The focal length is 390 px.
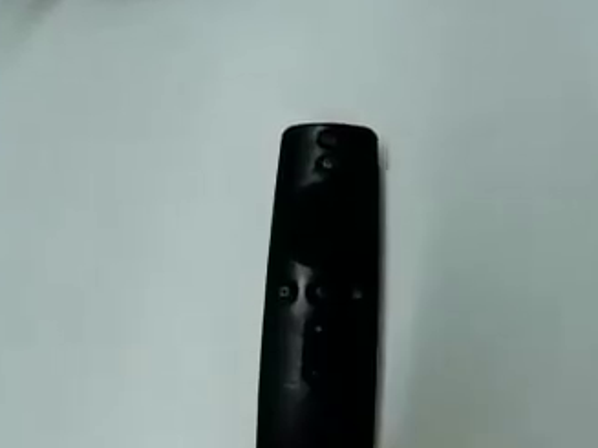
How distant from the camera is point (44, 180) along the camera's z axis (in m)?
0.167

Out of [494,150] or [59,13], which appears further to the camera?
[59,13]

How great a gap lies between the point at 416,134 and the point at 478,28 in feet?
0.315

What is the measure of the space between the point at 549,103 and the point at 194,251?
0.601ft

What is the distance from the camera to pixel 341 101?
0.166 m

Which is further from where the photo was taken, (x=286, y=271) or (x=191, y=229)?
(x=191, y=229)

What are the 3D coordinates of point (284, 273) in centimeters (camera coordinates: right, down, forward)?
(-0.4, 1.5, 11.6)

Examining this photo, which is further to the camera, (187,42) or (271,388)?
(187,42)

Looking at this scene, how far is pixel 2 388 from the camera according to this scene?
128 mm

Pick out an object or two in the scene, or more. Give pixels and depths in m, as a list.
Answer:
- slim black rectangular remote control (317, 331): 0.108 m
- round white table (44, 277): 0.146 m

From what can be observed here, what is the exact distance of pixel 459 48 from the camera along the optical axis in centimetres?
17.7

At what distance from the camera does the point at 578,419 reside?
0.106m

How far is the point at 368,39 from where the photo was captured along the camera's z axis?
7.15 inches

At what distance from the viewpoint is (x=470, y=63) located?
0.173 meters

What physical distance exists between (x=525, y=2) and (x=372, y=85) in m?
0.150

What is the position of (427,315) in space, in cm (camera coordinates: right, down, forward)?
(4.5, 3.1, 12.8)

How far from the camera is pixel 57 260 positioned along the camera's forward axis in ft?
0.488

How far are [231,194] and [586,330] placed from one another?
154mm
